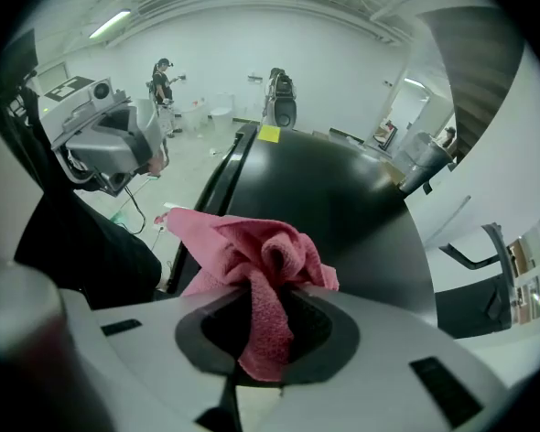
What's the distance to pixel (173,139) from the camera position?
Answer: From the viewpoint of this photo, pixel (173,139) is 229.8 cm away.
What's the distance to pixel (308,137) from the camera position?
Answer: From the viewpoint of this photo, pixel (308,137) is 28.4 cm away.
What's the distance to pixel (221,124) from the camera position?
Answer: From the viewpoint of this photo, pixel (221,124) is 246.9 cm away.
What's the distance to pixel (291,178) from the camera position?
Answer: From the viewpoint of this photo, pixel (291,178) is 21.3 cm away.
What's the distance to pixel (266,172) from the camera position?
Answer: From the viewpoint of this photo, pixel (266,172) is 21.1 cm away.
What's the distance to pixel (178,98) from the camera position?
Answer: From the viewpoint of this photo, pixel (178,98) is 234.7 cm away.
